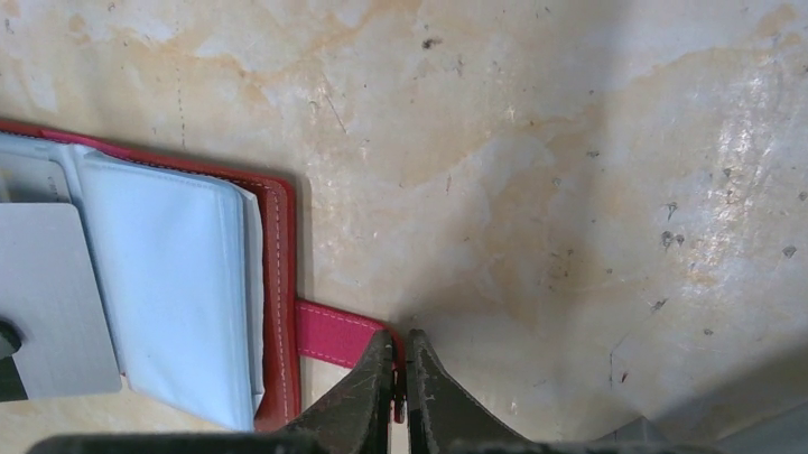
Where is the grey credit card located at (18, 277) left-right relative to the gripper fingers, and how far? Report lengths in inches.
left 5.5
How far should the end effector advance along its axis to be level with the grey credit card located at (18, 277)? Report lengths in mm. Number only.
31
